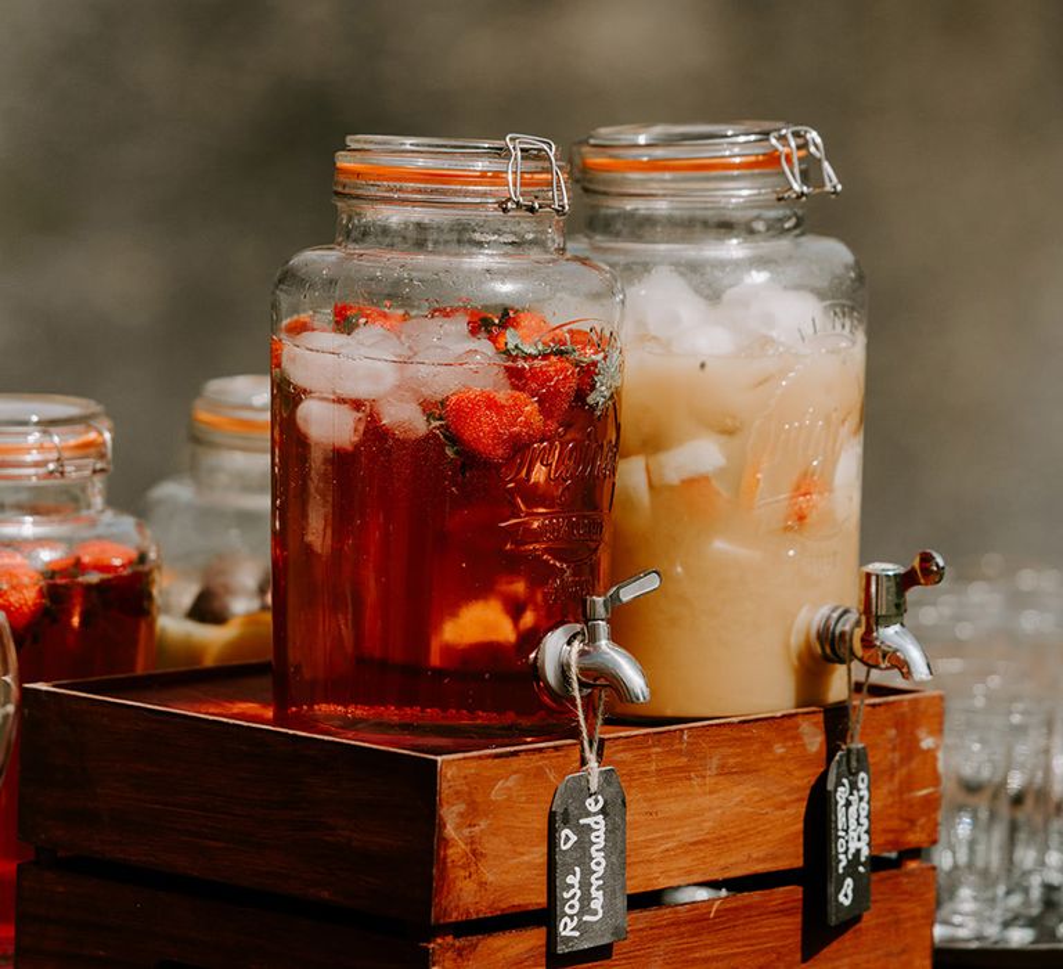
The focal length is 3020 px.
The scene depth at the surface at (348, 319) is five feet.
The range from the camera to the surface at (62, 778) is five feet.
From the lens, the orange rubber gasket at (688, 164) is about five feet away.
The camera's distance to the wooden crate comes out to four feet.
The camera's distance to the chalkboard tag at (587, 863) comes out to five feet.
